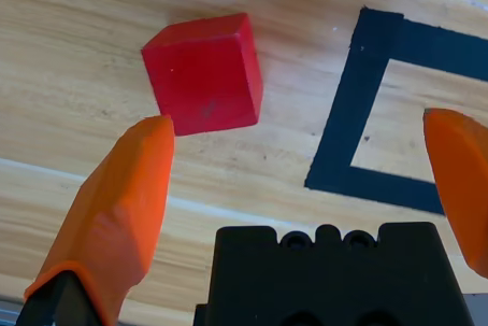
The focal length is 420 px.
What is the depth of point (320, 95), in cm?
21.4
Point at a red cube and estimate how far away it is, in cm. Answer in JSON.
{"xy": [201, 62], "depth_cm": 16.6}
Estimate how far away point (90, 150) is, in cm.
23.3
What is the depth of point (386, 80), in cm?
20.9
